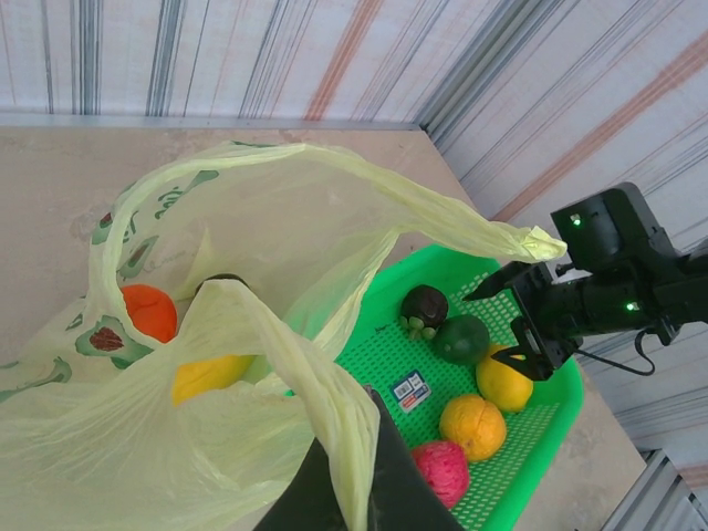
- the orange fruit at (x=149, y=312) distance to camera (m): 0.369
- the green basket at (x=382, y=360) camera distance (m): 0.532
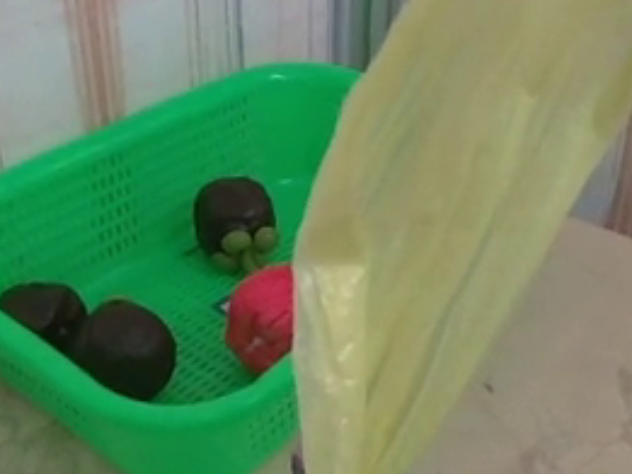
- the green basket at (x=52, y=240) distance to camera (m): 0.626
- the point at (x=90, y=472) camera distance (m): 0.523
